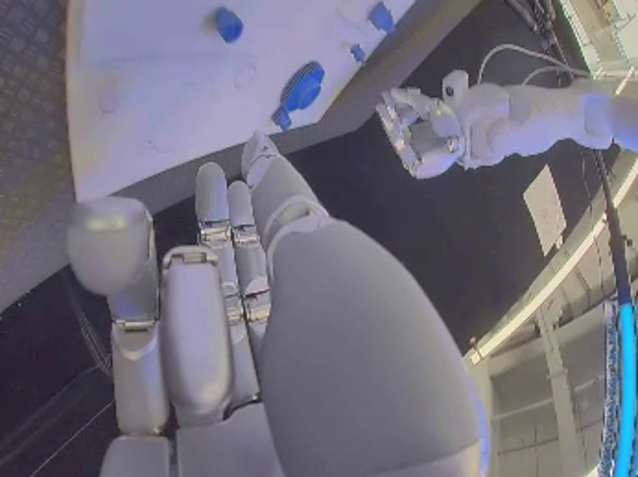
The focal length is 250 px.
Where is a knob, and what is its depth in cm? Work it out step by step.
Pixel: (299, 89)
Edge pixels: (282, 111), (321, 69)
Apparent size = √((321 - 282)² + (111 - 69)²) = 57 px
Physical size ≈ 6.1 cm
Distance from the camera = focal length · physical size / apparent size = 250 · 6.1 / 57 = 26.8 cm
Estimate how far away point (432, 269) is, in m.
1.026
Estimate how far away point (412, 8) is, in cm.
29.2
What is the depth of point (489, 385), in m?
2.470
